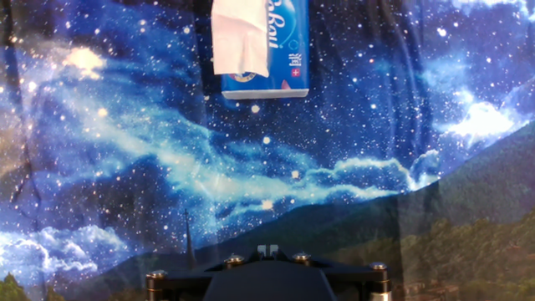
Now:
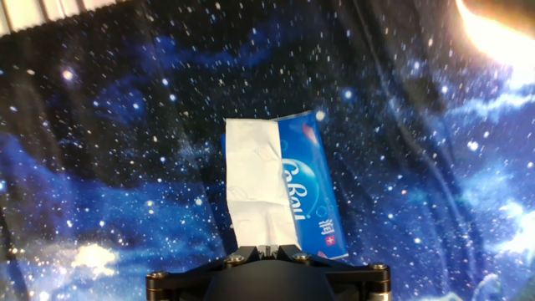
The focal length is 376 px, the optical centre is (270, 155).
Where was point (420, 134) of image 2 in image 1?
[396, 9]
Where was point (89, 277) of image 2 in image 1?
[75, 76]
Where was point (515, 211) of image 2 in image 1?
[466, 99]
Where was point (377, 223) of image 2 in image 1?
[341, 84]
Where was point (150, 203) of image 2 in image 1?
[143, 22]
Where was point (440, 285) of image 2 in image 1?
[385, 150]
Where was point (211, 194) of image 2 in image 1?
[199, 25]
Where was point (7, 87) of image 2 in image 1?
out of view
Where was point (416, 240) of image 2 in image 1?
[372, 106]
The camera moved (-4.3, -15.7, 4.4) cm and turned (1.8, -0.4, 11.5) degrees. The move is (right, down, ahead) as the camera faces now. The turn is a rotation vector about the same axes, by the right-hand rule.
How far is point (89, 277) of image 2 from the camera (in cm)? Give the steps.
Match in image 1: (75, 76)
Lens distortion: small
Without the rotation = (75, 76) rotated by (-1.8, 0.4, -11.5) degrees = (69, 128)
Shift in y = 128 - 277 = -149 px
Pixels from centre = 128 - 155 = -27 px
Depth = (focal length * move down - pixels from centre * move ahead) / shift = (376 * (-15.7) - (-27) * 4.4) / (-149) = (-5903.2 - (-118.8)) / (-149) = -5784.4 / (-149) = 38.8 cm
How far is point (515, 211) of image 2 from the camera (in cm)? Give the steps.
Match in image 1: (466, 99)
Lens distortion: small
Without the rotation = (466, 99) rotated by (-1.8, 0.4, -11.5) degrees = (454, 73)
Shift in y = 73 - 211 = -138 px
Pixels from centre = 73 - 155 = -82 px
Depth = (focal length * move down - pixels from centre * move ahead) / shift = (376 * (-15.7) - (-82) * 4.4) / (-138) = (-5903.2 - (-360.8)) / (-138) = -5542.4 / (-138) = 40.2 cm
